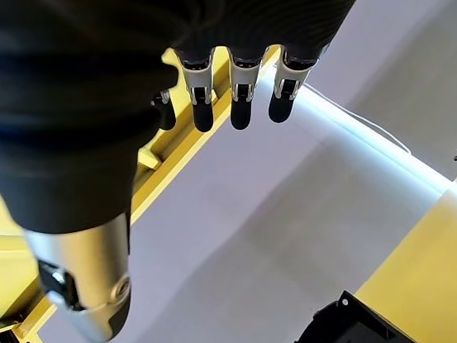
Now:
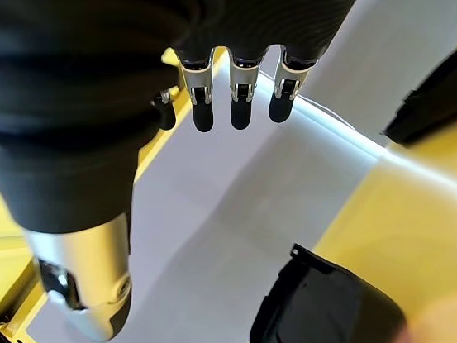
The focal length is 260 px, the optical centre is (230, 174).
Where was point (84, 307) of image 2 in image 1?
on the gripper
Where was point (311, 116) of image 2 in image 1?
[357, 134]
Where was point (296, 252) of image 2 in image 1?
[345, 303]
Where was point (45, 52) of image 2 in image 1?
on the gripper
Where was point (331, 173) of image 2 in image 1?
[378, 200]
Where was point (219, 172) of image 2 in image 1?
[250, 187]
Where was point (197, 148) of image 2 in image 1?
[230, 160]
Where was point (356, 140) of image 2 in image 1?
[411, 166]
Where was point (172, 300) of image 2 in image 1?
[188, 320]
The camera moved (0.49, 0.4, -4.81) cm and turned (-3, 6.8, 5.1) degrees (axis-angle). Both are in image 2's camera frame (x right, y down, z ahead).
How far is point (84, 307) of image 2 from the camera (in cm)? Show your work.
Match in image 1: it moves with the camera, so can't triangulate
Depth by eye: about 7.5 cm
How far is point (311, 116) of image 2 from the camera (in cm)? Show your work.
Match in image 1: (357, 134)
Lens distortion: small
Without the rotation = (357, 134) rotated by (3, -6.8, -5.1) degrees = (317, 113)
Parallax in x = 317 - 311 = 6 px, too small to triangulate
Depth by eye: about 78.5 cm
